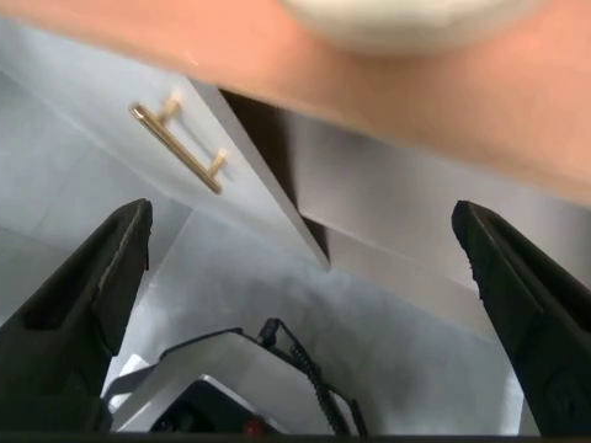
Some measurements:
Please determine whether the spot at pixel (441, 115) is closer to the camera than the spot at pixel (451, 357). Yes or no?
Yes
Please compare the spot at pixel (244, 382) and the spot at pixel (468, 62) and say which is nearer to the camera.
The spot at pixel (468, 62)
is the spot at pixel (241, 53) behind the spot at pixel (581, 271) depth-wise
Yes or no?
No
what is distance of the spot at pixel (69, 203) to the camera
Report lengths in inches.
28.0 inches
